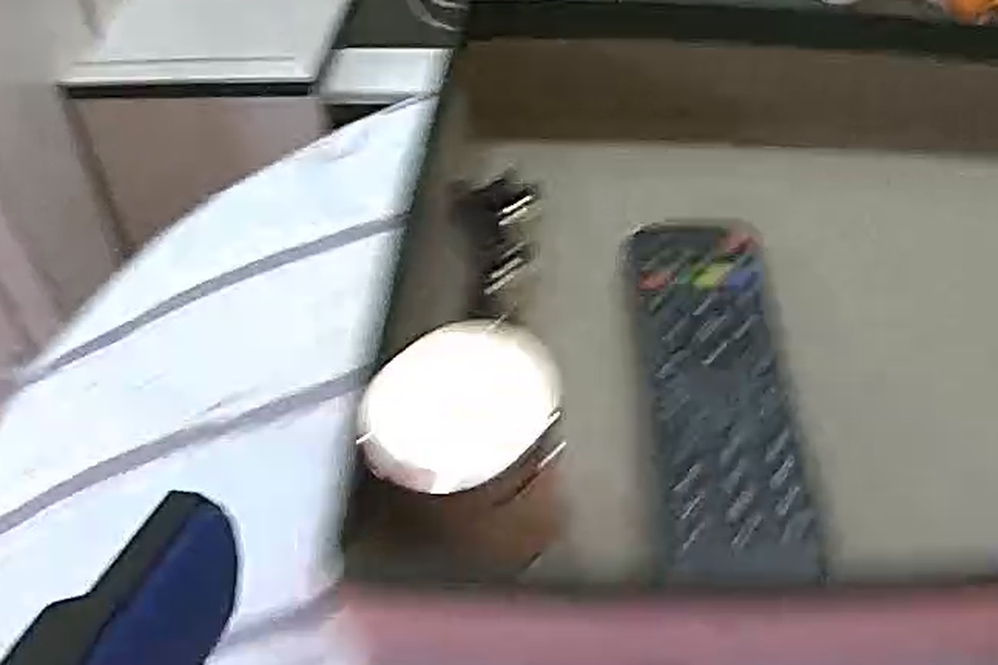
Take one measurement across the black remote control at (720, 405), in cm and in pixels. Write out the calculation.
True span ≈ 4.0 cm
Endpoints: (651, 414), (788, 397)
Span in the image = √((788 − 651)² + (414 − 397)²) = 138 px
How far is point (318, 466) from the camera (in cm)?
26.6
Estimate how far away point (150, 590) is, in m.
0.085
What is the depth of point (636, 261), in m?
0.311
